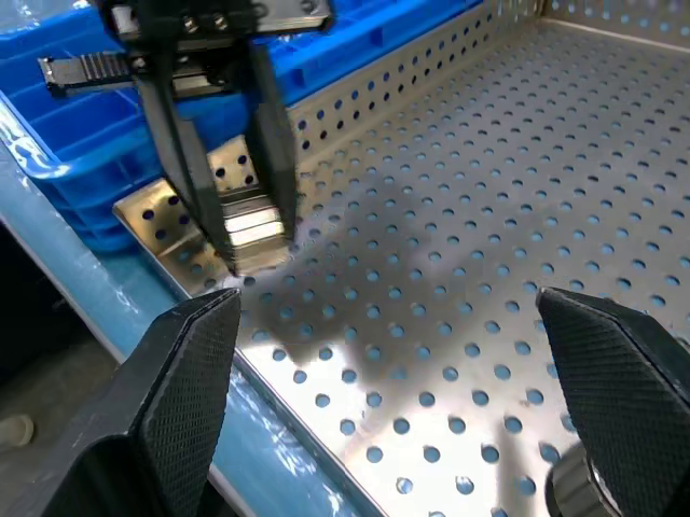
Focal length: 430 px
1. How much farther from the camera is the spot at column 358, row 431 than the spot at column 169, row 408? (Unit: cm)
10.0 centimetres
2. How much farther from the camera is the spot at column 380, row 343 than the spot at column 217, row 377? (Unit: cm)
10.4 centimetres
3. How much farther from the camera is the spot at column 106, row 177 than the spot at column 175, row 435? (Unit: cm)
13.2 centimetres
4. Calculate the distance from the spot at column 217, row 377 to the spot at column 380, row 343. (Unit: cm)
11.3 centimetres
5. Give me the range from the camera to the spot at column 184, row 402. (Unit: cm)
6.8 centimetres
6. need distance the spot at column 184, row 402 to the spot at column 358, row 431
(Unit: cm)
10.9 centimetres
